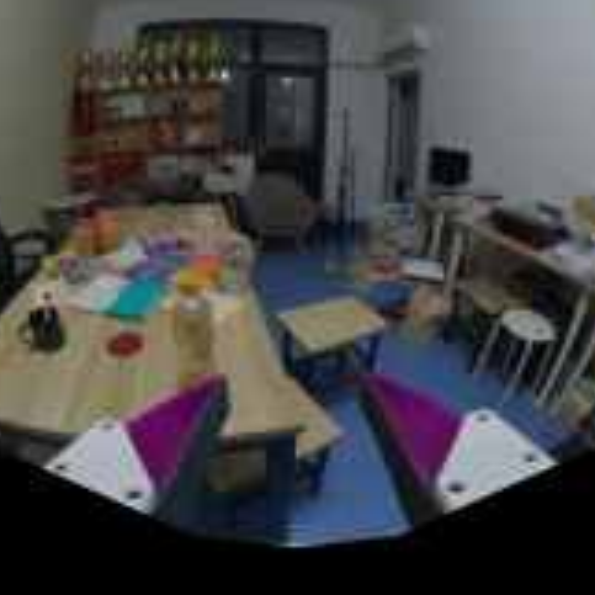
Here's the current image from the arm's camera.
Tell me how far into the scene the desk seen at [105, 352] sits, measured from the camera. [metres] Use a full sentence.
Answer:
The desk seen at [105, 352] lies at roughly 0.62 m from the camera.
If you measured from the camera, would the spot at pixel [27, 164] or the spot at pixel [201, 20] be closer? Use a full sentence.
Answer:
For the spot at pixel [27, 164] versus the spot at pixel [201, 20], closer to the camera is the spot at pixel [27, 164].
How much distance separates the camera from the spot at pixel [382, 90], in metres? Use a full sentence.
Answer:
The range from the camera to the spot at pixel [382, 90] is 3.52 m.
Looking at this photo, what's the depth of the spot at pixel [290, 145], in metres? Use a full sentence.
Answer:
The spot at pixel [290, 145] lies at roughly 3.62 m from the camera.
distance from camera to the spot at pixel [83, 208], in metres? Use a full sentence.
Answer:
Judging by eye, the spot at pixel [83, 208] is 2.43 m from the camera.
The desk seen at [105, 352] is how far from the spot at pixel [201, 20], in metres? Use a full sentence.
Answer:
From the spot at pixel [201, 20] to the desk seen at [105, 352] it is 3.90 m.
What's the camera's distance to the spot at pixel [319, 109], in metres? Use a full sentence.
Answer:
The spot at pixel [319, 109] appears at a camera distance of 3.47 m.
